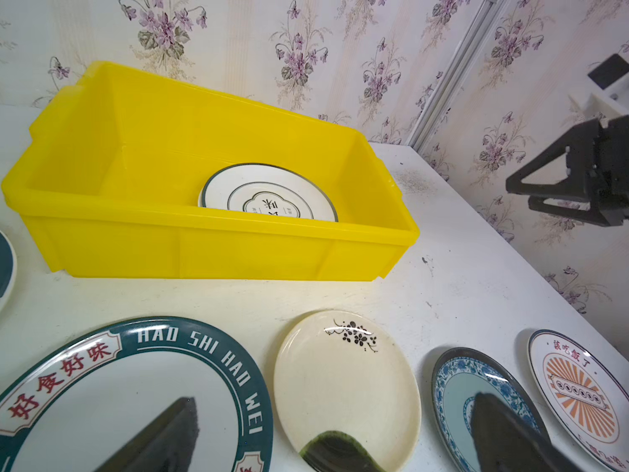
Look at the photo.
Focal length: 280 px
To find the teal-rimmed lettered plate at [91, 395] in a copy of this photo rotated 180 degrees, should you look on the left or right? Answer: right
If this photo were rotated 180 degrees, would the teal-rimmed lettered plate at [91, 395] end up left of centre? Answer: no
